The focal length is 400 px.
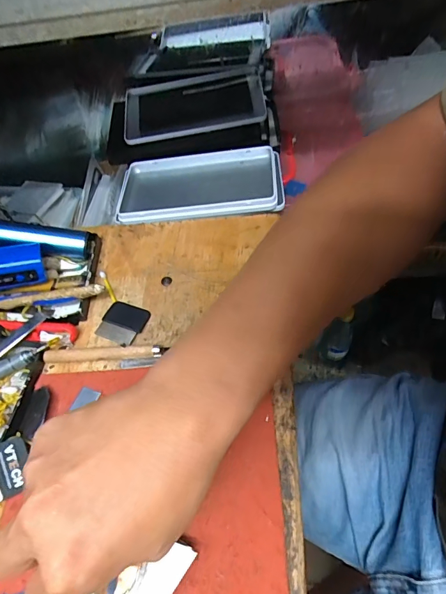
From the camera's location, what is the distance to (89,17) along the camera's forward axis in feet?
0.893

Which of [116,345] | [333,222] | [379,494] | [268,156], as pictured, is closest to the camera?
[333,222]

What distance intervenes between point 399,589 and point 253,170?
17.84 inches

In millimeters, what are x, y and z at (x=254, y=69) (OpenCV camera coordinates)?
(40, -289, 505)

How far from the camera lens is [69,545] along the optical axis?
0.546 ft

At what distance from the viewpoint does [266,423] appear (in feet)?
0.975

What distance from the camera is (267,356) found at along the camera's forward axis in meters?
0.210

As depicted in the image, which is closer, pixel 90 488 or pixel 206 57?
pixel 90 488

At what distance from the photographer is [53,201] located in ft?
1.895

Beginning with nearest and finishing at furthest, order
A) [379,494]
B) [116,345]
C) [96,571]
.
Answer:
[96,571] < [116,345] < [379,494]

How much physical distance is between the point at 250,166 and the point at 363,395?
1.002 feet

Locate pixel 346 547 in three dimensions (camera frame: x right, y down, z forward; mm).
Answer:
(137, 276, 438)

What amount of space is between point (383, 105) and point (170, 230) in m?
0.326

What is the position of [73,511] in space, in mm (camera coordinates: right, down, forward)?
(-65, 93, 173)

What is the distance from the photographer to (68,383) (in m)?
0.336

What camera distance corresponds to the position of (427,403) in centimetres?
43.4

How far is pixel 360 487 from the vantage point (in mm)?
422

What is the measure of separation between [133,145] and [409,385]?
17.27 inches

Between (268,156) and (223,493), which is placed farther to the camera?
(268,156)

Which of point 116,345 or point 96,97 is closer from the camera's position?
point 116,345

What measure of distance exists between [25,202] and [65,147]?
14.7 cm

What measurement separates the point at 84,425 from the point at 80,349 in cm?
16.4

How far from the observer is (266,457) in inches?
11.22
